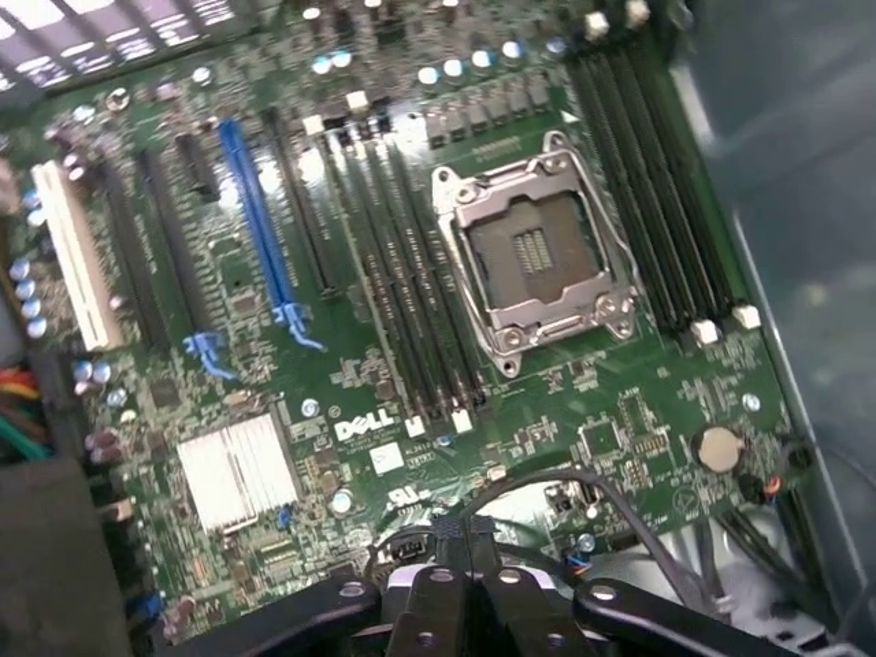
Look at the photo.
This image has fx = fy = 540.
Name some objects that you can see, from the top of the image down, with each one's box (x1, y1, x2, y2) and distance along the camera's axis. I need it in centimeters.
- green motherboard: [8, 1, 791, 635]; 25.0 cm
- silver CPU socket: [433, 131, 636, 378]; 25.0 cm
- silver heatsink: [177, 415, 297, 532]; 23.7 cm
- black cable: [775, 490, 828, 597]; 26.3 cm
- black cable: [725, 509, 799, 579]; 25.8 cm
- black cable: [717, 516, 835, 628]; 25.6 cm
- black cable: [693, 520, 725, 600]; 26.1 cm
- black cable: [495, 542, 579, 589]; 22.5 cm

